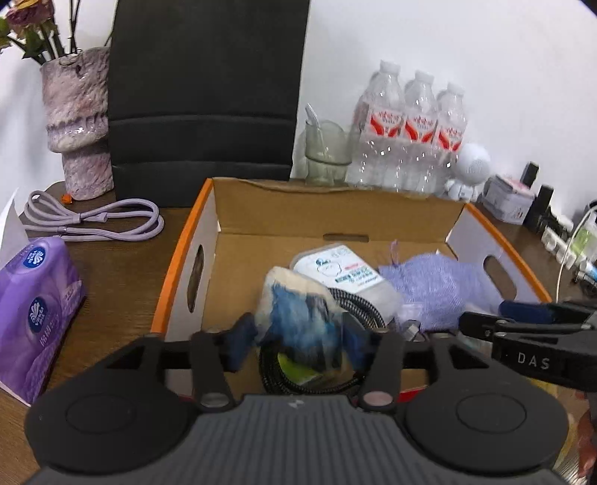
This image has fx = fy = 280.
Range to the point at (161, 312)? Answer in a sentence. In camera coordinates, the point at (161, 312) has a depth of 141 millimetres.
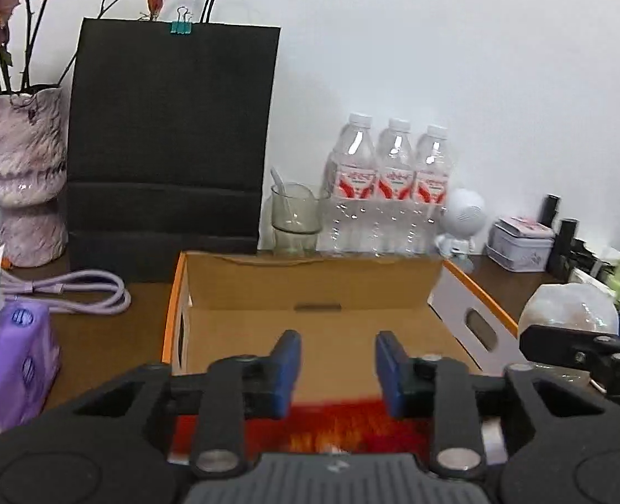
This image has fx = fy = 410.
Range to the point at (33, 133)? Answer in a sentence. In camera coordinates, the point at (33, 133) has a depth of 417 millimetres.
